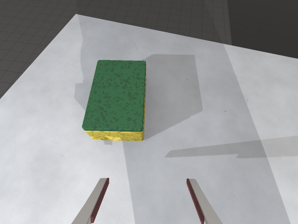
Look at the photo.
Q1. To center the gripper on the sponge, go left or right? Tell me briefly.
A1. Left, no doubt.

Q2. How far ahead of the fingertips is the sponge, measured along the gripper's pointing direction? I need it in millimeters. Tell me briefly.
A2. 44 millimetres from the fingertips.

